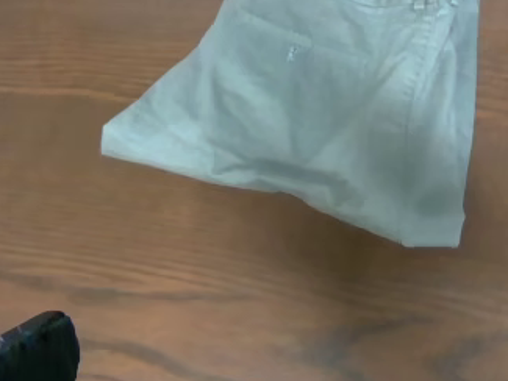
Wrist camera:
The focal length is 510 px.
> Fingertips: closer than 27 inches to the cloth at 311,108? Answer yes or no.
Yes.
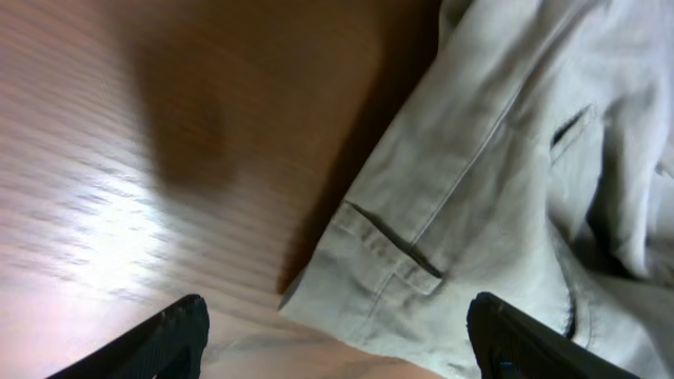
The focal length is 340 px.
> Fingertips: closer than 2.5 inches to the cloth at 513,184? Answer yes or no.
No.
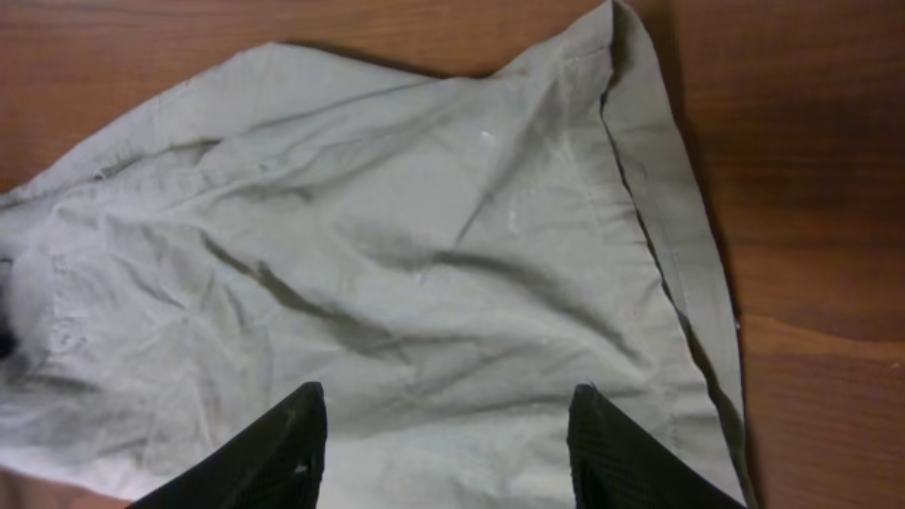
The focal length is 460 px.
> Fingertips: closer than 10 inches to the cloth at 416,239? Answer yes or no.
Yes.
